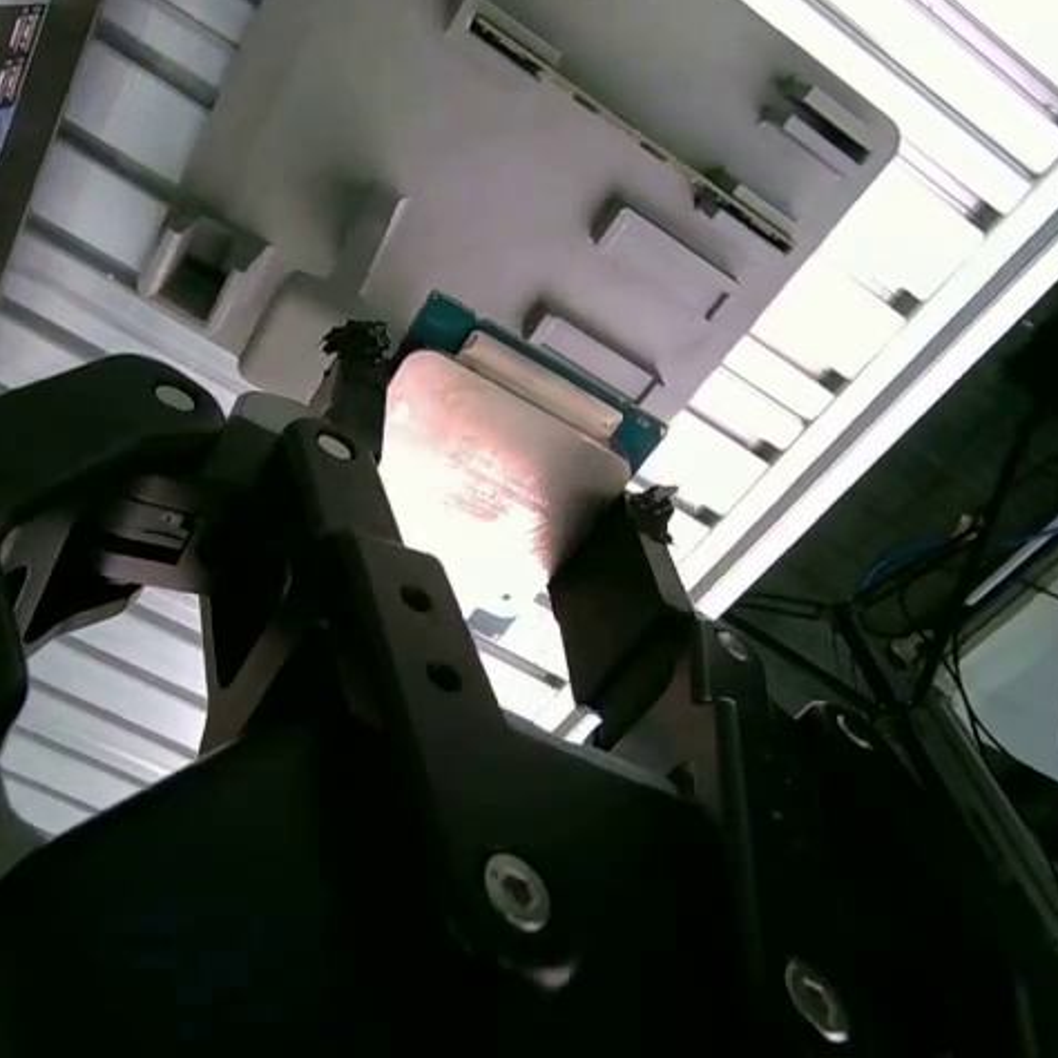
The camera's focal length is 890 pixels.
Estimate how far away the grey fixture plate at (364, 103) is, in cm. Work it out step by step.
Physical size ≈ 24.7 cm
Edges: (197, 202), (853, 202)
Size in pixels = 853 - 197 = 656 px
Depth = focal length * physical size / size in pixels = 890 * 24.7 / 656 = 33.5 cm
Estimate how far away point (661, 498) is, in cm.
15.0
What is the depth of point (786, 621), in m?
1.341
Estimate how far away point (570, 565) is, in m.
0.154
